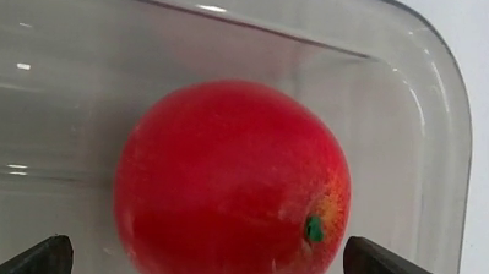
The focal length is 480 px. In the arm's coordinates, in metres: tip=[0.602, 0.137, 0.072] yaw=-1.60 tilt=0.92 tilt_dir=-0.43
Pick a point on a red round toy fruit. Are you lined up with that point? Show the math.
Red round toy fruit: pixel (232, 197)
Where the gripper would land, going straight down: (205, 247)
Offset right in the image: about -0.001 m
Offset up in the image: about 0.017 m
Image right, in the arm's axes = (cos(yaw), sin(yaw)) = (cos(-1.60), sin(-1.60)) = (-0.029, -1.000)
Image up, in the arm's axes = (-sin(yaw), cos(yaw)) = (1.000, -0.029)
Move = offset right * image right + offset up * image up = -0.001 * (-0.029, -1.000) + 0.017 * (1.000, -0.029) = (0.017, 0.001) m
New position = tip + move = (0.602, 0.137) + (0.017, 0.001) = (0.619, 0.138) m
Distance to move = sqrt(0.017^2 + 0.001^2) = 0.017 m
Lined up (within 0.02 m)? 0.017 < 0.02, so yes
